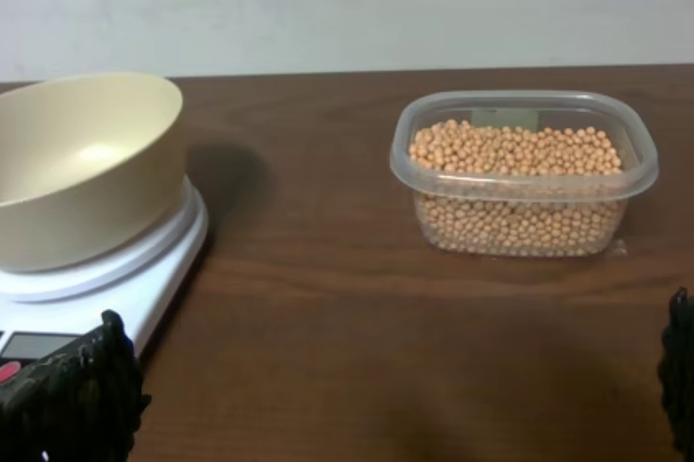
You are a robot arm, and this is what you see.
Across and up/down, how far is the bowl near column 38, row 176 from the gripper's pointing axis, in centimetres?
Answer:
Left by 25.7 cm and down by 9.4 cm.
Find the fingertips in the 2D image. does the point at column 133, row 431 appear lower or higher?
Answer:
Lower.
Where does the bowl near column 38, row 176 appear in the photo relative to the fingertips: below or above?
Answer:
Above.
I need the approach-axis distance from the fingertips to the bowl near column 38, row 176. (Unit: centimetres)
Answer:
27.8 cm.
